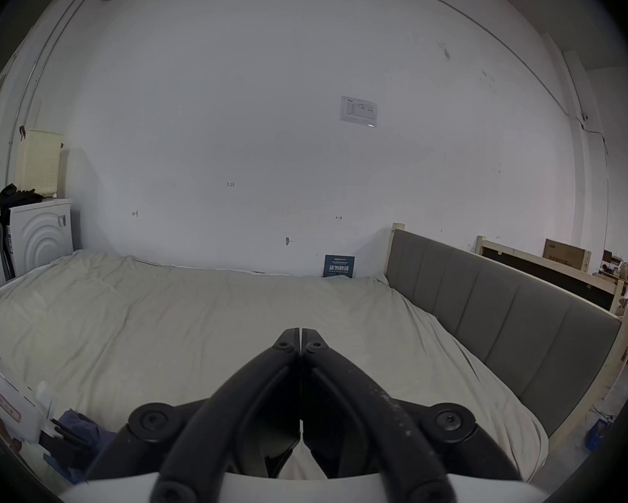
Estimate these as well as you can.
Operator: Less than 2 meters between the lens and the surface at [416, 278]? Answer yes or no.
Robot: Yes
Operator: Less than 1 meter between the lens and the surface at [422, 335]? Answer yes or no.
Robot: Yes
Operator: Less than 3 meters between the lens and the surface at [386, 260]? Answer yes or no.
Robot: Yes
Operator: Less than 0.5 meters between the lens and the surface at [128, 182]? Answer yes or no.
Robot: No
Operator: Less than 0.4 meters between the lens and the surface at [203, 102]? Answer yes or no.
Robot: No
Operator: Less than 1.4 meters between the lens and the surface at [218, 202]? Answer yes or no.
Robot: Yes
